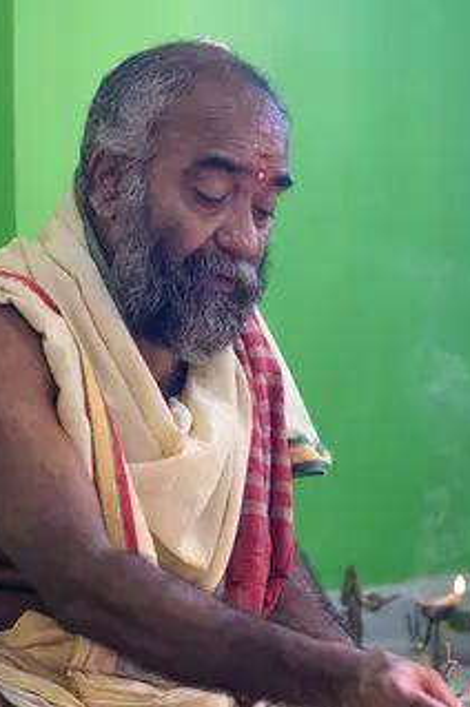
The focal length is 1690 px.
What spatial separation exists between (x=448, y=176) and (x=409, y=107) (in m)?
0.32

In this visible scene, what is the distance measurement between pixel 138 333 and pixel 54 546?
0.82m

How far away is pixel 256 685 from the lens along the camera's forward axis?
2696 mm

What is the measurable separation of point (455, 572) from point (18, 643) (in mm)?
3171

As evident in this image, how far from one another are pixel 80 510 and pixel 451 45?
3.58 metres

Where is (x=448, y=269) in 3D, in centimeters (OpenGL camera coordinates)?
(77, 30, -615)

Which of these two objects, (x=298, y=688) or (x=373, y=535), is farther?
(x=373, y=535)

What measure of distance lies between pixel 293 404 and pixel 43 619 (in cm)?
94

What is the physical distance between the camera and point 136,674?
3.33 metres

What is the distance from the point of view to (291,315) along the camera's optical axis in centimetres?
566

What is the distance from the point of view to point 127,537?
10.7 feet

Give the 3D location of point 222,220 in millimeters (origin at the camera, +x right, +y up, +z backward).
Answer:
(-26, 279, -3555)

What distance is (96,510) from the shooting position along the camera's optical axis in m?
3.01

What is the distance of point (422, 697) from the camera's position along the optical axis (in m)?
2.52

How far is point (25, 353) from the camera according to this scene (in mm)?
3219

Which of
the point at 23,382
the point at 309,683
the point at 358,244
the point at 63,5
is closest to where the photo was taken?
the point at 309,683

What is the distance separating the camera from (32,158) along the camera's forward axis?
14.8 ft

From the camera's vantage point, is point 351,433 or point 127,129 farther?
point 351,433

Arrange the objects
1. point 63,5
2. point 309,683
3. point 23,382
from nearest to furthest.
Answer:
point 309,683 → point 23,382 → point 63,5

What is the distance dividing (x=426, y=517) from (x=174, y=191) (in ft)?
9.37

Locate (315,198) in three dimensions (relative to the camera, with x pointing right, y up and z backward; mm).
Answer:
(271, 520, -5692)

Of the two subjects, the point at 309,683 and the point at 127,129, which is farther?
the point at 127,129

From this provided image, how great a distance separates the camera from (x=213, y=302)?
3.57 metres
